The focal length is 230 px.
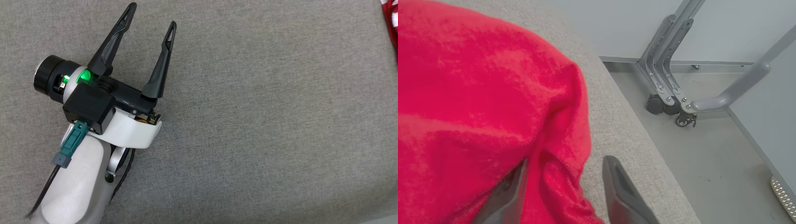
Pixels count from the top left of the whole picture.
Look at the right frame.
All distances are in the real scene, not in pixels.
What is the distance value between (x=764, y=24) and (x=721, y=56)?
16.4 centimetres

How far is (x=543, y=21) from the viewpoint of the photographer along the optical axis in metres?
0.235

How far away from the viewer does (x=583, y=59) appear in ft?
0.721

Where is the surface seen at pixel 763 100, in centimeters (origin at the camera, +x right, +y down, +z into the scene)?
(47.4, -3.0, 74.1)

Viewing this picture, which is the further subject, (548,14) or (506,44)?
(548,14)

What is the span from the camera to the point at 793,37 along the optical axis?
0.685 meters

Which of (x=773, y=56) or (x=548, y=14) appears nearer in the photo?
(x=548, y=14)

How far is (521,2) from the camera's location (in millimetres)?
245

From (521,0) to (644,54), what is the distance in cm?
64.7

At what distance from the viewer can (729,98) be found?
0.815 m

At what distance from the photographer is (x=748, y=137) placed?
772 mm

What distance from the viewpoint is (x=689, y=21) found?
2.581 ft

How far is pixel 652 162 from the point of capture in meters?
0.169

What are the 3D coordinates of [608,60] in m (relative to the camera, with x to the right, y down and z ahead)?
(0.033, -0.167, 0.806)

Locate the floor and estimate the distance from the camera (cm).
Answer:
(706, 164), 74.4 cm

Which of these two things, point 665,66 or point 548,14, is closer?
point 548,14

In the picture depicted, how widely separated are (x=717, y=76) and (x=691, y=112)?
429 millimetres

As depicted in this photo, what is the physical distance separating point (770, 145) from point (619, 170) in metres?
0.794
